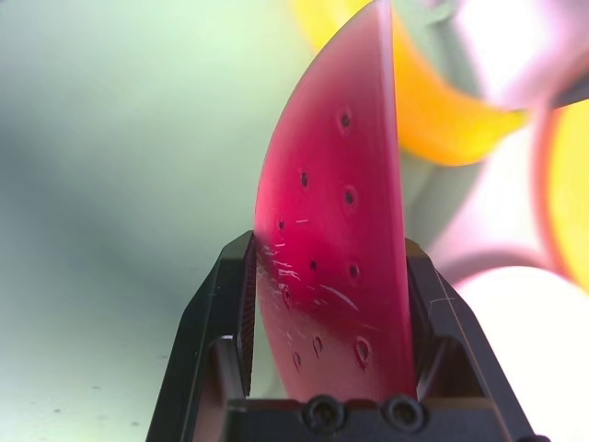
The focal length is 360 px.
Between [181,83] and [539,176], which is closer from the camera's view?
[181,83]

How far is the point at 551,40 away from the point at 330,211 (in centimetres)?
23.6

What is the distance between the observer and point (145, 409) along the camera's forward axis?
5.95 inches

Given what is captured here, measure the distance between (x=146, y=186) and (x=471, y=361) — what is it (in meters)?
0.136

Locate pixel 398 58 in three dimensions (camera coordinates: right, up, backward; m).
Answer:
(0.051, 0.075, -0.166)

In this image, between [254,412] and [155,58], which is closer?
[254,412]

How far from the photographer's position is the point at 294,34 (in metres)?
0.182

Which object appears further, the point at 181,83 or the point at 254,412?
the point at 181,83

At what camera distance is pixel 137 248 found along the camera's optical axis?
0.502ft

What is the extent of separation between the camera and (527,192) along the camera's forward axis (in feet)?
0.740

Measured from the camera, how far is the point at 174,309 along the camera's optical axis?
0.513 ft

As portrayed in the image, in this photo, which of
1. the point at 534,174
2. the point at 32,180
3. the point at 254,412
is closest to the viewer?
the point at 254,412

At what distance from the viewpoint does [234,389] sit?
84 mm

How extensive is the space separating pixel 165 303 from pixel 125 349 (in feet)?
0.079

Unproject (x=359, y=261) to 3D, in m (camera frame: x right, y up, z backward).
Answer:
(0.016, -0.010, -0.084)

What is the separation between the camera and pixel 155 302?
0.507 ft

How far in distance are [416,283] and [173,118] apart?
12.5 centimetres

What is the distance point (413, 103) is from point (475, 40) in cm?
8.5

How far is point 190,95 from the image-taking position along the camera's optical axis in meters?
0.164

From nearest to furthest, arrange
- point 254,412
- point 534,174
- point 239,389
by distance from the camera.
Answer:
point 254,412, point 239,389, point 534,174

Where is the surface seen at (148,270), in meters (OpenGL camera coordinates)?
(-0.060, -0.021, -0.154)

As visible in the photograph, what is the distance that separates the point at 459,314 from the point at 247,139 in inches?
4.79

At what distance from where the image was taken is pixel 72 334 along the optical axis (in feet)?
0.472
